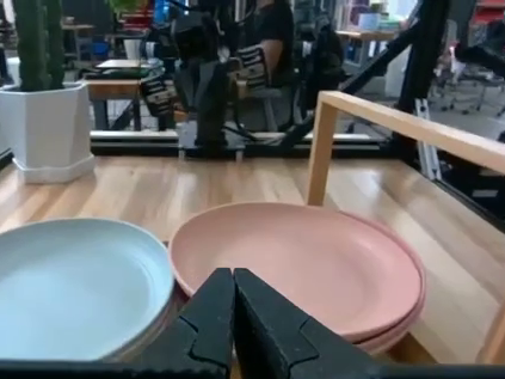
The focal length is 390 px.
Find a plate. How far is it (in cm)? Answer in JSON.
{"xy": [337, 263], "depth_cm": 35.5}
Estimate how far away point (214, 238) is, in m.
0.380
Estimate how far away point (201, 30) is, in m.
0.522
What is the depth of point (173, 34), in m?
0.530
